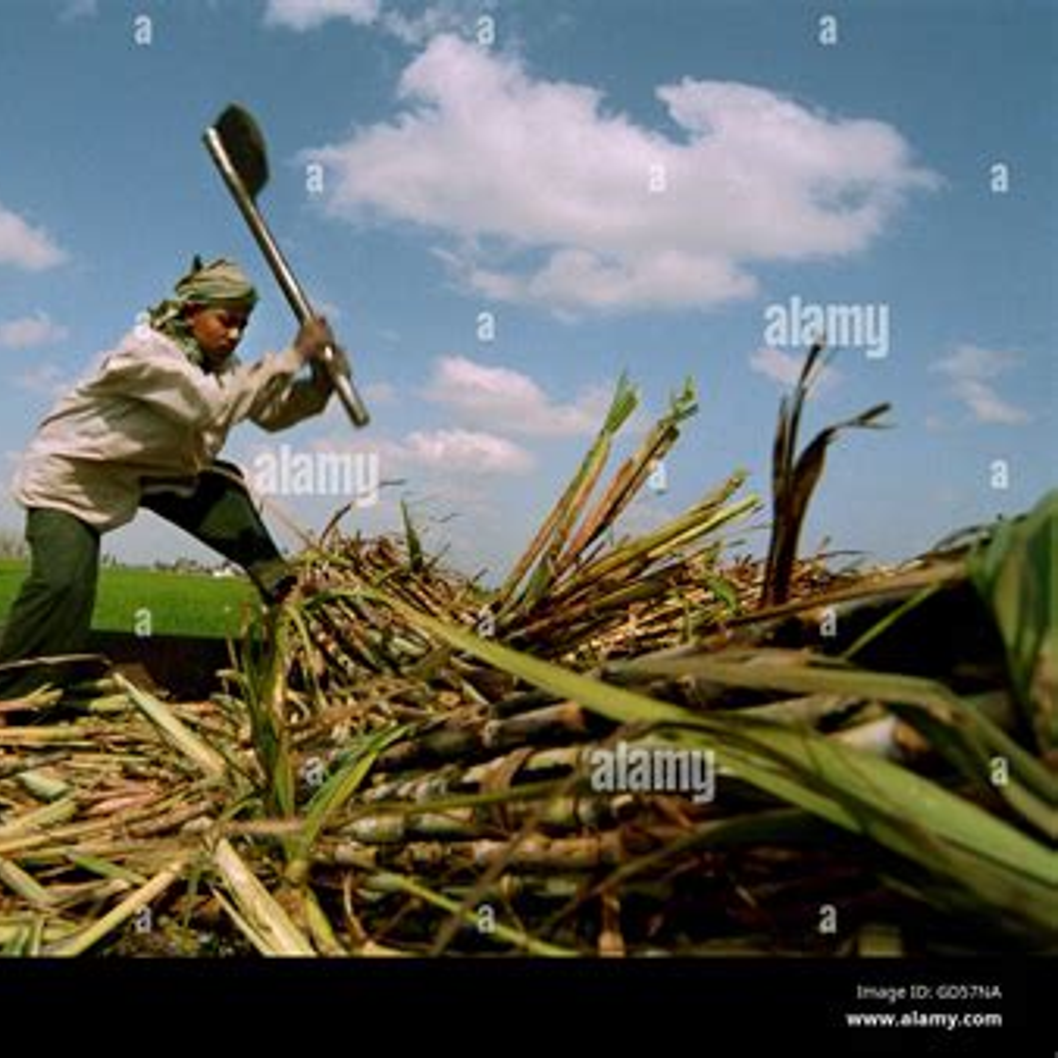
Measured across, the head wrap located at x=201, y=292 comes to 26 cm.
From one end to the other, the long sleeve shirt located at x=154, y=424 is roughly 91 cm.
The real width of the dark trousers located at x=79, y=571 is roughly 40 cm.
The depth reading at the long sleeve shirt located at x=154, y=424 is 489 cm.
